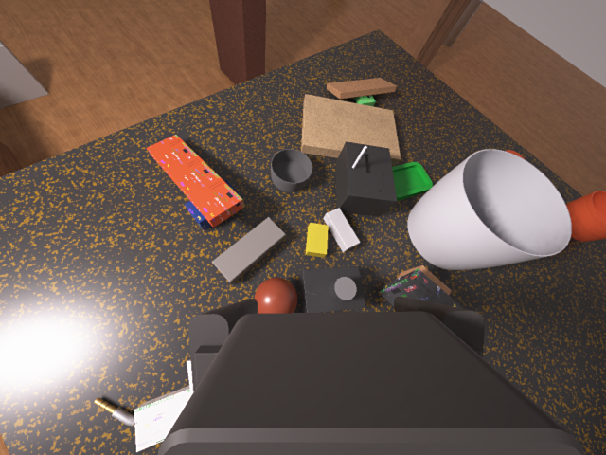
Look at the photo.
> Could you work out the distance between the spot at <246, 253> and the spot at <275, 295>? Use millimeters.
93 mm.
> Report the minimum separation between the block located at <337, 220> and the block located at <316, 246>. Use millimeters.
9 mm.
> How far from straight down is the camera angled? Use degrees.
24°.
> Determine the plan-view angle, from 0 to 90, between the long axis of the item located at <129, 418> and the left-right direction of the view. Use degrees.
27°.
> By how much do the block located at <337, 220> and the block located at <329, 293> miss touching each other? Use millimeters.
36 mm.
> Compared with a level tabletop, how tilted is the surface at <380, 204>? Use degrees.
89°.
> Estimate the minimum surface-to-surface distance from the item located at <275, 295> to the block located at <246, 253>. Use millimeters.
36 mm.
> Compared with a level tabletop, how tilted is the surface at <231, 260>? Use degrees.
0°.
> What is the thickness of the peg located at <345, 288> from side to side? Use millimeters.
34 mm.
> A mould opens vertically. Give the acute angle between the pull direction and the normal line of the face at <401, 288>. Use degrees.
78°.
